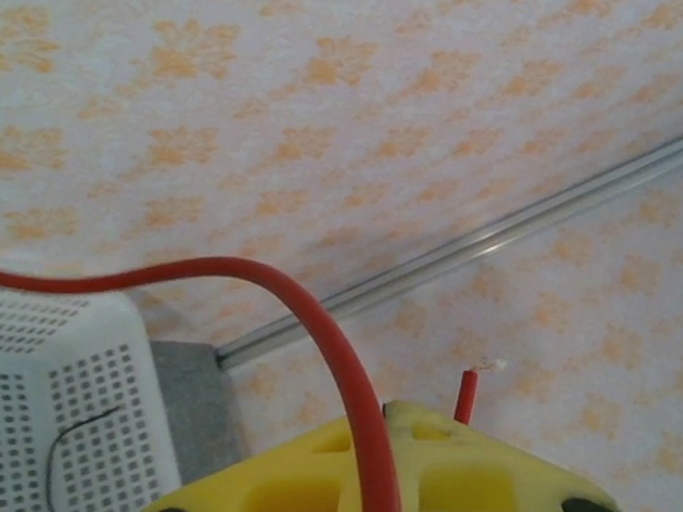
Could you figure out which of pixel (317,5) and pixel (155,253) is farther away?
Answer: pixel (155,253)
Looking at this photo, what's the depth of pixel (304,416)? Roughly is fine.
Answer: 88 centimeters
Work out how far pixel (357,110) is from the camera's viewpoint. Roughly is fine.
Answer: 43 centimeters
If you measured from the camera, would pixel (612,444) or pixel (85,465) be closer?
Answer: pixel (85,465)
Depth to pixel (564,487), please. Roughly is fine.
Answer: 6 centimeters
Using depth, how far is pixel (612,444) from pixel (304,416)? Roughly is fine.
Answer: 42 centimeters
How far do you reckon pixel (357,110) is from pixel (317,5)? Roughly is fine.
Answer: 12 centimeters
What is the distance between pixel (155,253) and pixel (85,465), measured point to point? Roughly is fine.
Answer: 19 centimeters
